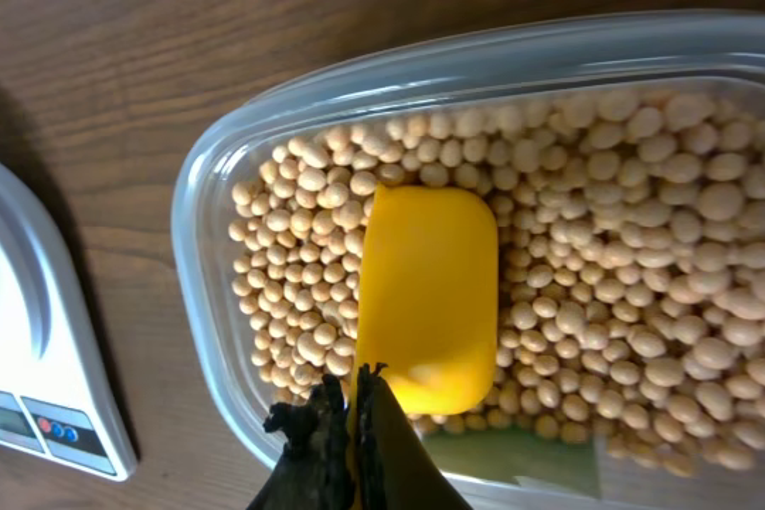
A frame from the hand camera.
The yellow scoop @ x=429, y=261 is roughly 34 millimeters across.
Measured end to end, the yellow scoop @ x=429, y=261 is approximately 56 millimeters.
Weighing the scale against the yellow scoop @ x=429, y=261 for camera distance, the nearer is the yellow scoop.
